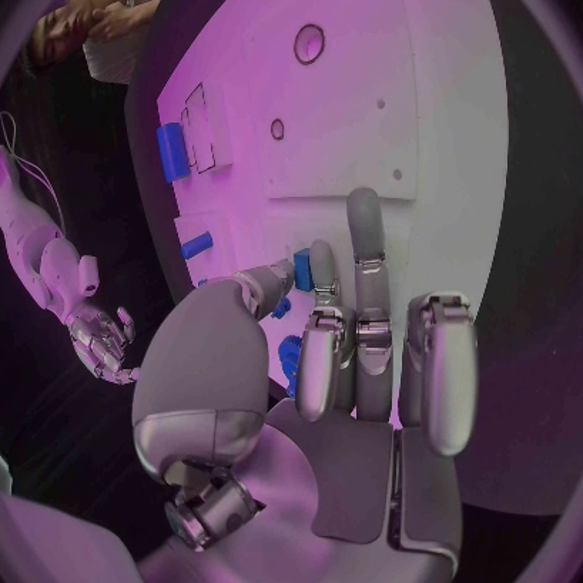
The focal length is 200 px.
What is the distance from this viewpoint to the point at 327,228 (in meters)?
0.129

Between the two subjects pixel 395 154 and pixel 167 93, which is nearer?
pixel 395 154

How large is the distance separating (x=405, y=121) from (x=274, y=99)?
86 millimetres

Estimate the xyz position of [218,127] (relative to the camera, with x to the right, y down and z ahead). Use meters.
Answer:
(-0.064, -0.116, 0.143)

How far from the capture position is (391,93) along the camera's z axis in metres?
0.072

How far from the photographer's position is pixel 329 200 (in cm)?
12.3

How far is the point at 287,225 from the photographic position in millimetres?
150

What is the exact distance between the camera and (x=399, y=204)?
0.321ft

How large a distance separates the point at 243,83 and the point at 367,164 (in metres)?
0.115

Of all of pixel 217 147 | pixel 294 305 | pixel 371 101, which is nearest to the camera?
pixel 371 101

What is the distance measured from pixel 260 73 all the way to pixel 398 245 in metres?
0.135

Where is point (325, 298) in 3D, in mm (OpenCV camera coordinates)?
(23, 4, 131)

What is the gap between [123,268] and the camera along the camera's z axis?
2.365 feet

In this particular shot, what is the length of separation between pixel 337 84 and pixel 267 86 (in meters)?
0.053

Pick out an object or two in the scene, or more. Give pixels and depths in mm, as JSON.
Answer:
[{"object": "board", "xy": [374, 106], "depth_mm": 79}]

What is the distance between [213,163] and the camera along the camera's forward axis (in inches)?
5.88

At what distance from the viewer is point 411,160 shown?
0.265 feet

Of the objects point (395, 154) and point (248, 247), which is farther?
point (248, 247)
